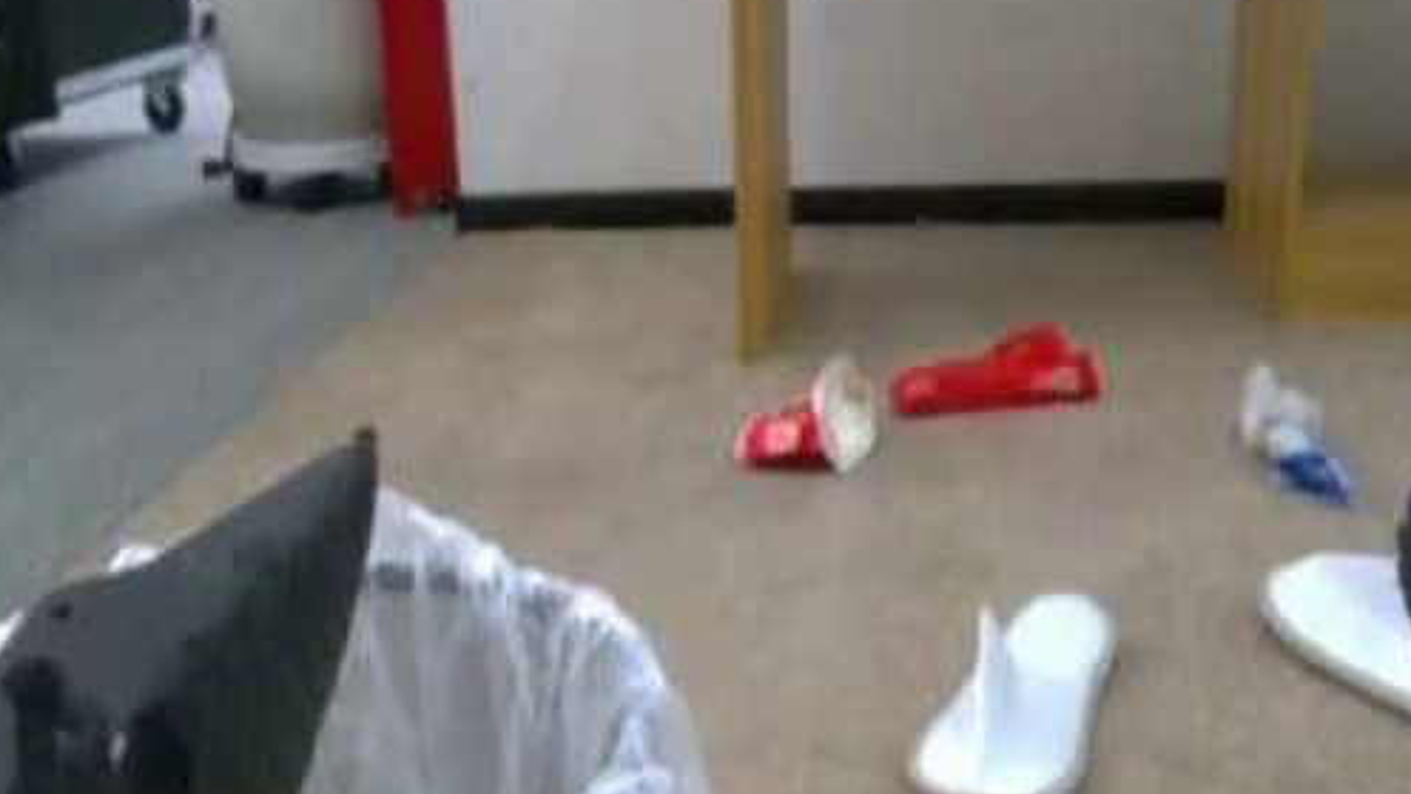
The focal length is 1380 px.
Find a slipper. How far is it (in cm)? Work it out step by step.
Position in the image: (1002, 749)
Edge pixels: (964, 685), (1090, 727)
Apparent size = √((1090 − 964)² + (727 − 685)²) = 133 px
True size ≈ 8.7 cm
Distance = focal length × true size ÷ apparent size = 1380 × 8.7 ÷ 133 = 90.3 cm
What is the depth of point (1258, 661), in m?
1.027
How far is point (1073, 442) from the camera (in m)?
1.408
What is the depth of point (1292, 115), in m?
1.668
